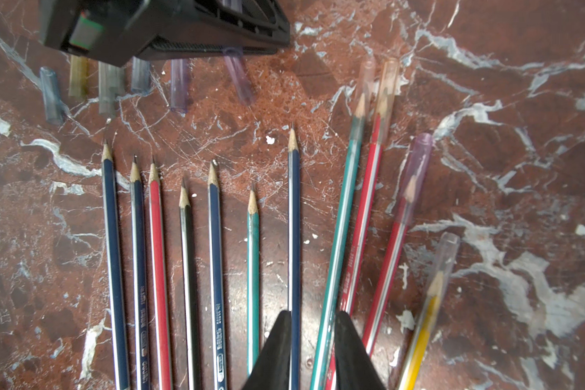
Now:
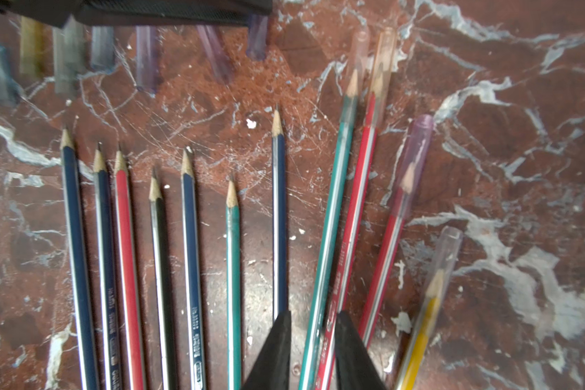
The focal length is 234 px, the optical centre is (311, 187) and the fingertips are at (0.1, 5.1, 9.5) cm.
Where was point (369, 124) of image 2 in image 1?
[375, 141]
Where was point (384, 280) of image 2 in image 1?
[389, 282]
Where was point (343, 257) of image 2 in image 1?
[352, 259]
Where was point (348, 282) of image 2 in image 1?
[356, 282]
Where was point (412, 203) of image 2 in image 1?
[414, 211]
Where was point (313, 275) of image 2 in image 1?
[325, 276]
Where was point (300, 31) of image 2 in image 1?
[314, 59]
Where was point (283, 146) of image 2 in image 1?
[298, 160]
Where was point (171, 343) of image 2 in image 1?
[195, 337]
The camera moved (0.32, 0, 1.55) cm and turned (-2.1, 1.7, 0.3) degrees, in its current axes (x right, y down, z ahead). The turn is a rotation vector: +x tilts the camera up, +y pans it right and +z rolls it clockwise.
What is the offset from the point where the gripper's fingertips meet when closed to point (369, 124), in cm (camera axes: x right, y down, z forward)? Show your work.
Same point in image 1: (375, 141)
Lens distortion: small
Corrected for the turn = (375, 141) rotated by (2.1, -1.7, -0.3) degrees = (368, 132)
Shift in y = 132 − 124 = 8 px, too small to triangulate
Depth ≈ 11.4 cm
Right of the camera ≈ 2.8 cm
Down from the camera ≈ -2.9 cm
From the fingertips = (right, down, depth) − fingertips = (2.8, -2.9, 11.4) − (0.1, 5.1, 9.5) = (2.7, -8.0, 1.9) cm
Between the fingers? no
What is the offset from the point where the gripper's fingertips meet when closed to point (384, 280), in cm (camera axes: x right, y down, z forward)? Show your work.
Same point in image 1: (389, 282)
Lens distortion: small, but non-square pixels can throw off triangulation
Depth ≈ 11.3 cm
Right of the camera ≈ 3.5 cm
Down from the camera ≈ 4.2 cm
From the fingertips = (right, down, depth) − fingertips = (3.5, 4.2, 11.3) − (0.1, 5.1, 9.5) = (3.4, -0.9, 1.8) cm
Between the fingers? no
